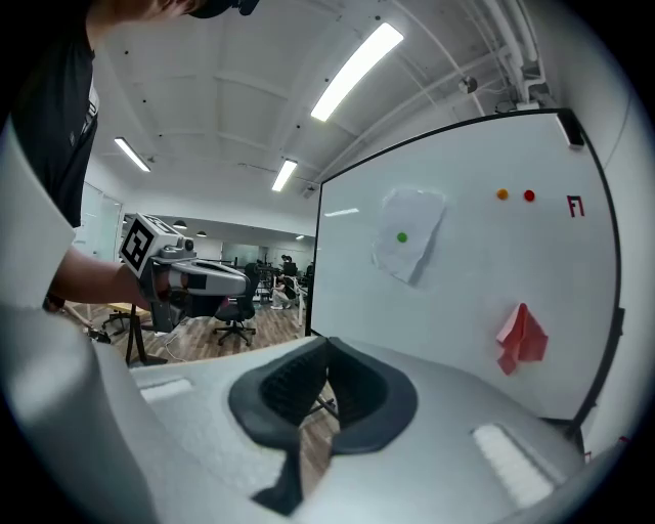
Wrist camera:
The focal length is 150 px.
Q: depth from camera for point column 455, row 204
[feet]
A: 1.2 feet
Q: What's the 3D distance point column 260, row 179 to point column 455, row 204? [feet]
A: 15.3 feet
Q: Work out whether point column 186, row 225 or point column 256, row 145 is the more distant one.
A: Point column 186, row 225
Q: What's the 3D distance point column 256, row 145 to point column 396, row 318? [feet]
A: 13.0 feet
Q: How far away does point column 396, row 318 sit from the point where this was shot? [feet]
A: 1.6 feet
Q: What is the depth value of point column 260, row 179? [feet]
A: 12.7 feet
